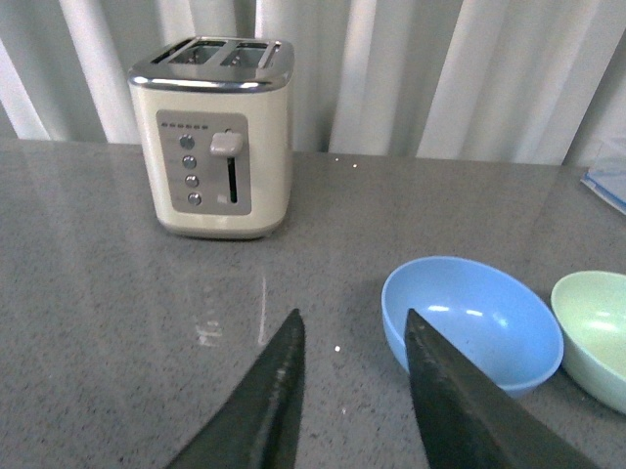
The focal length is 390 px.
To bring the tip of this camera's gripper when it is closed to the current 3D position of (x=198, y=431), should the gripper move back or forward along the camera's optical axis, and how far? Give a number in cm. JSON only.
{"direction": "forward", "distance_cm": 16.4}

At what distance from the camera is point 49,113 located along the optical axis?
0.644 meters

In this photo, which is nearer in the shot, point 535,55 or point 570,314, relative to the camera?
point 570,314

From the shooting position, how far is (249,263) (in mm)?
424

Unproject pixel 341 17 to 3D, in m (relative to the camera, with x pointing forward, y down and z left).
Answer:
(0.563, -0.324, -0.042)

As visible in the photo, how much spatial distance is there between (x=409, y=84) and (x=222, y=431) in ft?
2.147

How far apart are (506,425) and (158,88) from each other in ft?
1.203

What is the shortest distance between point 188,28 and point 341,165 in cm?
30.8

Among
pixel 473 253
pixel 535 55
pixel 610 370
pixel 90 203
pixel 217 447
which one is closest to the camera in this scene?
pixel 217 447

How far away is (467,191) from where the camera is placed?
0.598 metres

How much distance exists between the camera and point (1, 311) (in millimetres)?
351

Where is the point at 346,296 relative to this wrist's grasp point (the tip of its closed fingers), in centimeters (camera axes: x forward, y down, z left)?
(28.5, 3.4, -2.5)

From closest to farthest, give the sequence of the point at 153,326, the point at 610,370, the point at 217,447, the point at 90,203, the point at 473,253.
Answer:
the point at 217,447, the point at 610,370, the point at 153,326, the point at 473,253, the point at 90,203

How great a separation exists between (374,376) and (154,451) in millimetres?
165

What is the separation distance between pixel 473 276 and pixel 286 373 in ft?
1.024

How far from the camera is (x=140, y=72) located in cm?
35.3

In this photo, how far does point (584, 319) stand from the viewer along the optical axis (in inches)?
13.77

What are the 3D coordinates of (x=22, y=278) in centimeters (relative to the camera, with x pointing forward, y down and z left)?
(38.8, 3.9, 29.1)

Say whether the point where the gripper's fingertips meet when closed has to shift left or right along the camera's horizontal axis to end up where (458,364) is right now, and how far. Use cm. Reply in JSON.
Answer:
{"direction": "right", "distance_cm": 2.0}

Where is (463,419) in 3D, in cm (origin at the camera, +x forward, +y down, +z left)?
(6.9, 3.2, -2.7)

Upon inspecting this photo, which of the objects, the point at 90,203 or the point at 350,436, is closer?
the point at 350,436

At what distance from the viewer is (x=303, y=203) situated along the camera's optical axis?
0.541 m

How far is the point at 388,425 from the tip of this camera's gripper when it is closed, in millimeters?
211

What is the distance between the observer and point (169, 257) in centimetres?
42.6

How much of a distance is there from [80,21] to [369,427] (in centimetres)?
63.7

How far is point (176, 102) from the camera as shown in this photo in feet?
1.141

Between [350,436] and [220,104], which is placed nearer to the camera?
[350,436]
